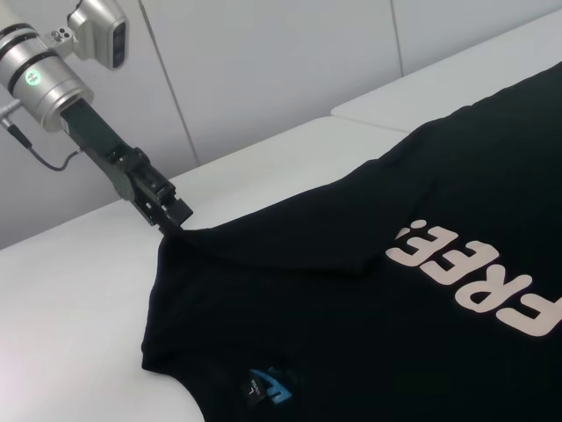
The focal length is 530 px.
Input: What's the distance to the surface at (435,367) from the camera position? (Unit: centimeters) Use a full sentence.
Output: The camera depth at the surface at (435,367) is 32.1 cm.
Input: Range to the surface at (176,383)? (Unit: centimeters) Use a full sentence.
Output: The surface at (176,383) lies at roughly 37.6 cm from the camera.
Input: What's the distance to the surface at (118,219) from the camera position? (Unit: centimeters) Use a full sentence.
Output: Looking through the camera, the surface at (118,219) is about 69.1 cm away.
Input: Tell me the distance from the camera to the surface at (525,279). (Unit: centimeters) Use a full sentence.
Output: Looking through the camera, the surface at (525,279) is about 37.0 cm away.
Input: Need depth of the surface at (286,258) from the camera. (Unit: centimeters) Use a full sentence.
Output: The distance between the lens and the surface at (286,258) is 48.3 cm.
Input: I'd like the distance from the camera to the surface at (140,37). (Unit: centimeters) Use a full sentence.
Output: The camera is separated from the surface at (140,37) by 76.6 cm.
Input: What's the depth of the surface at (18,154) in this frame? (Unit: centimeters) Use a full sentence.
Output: The camera depth at the surface at (18,154) is 74.6 cm.
